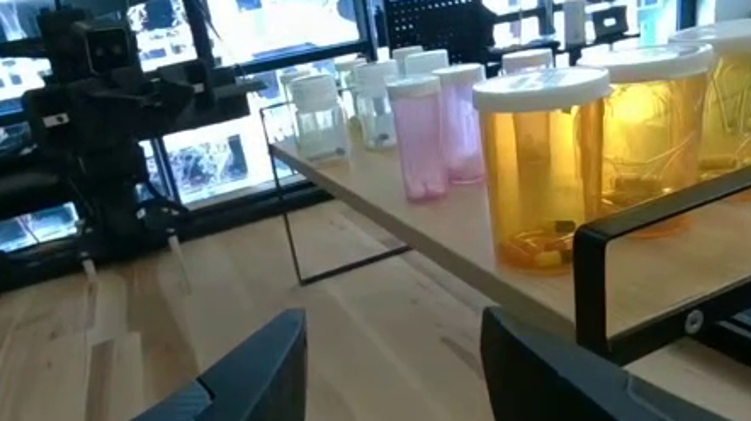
Seen from the camera, the white cap at column 553, row 89 lies at a depth of 17.7 cm.
Judging from the image, the pink bottle at column 413, row 90 is about 6.4 cm long.
A gripper closing on the pink bottle at column 413, row 90 needs an opening of about 2.1 cm.
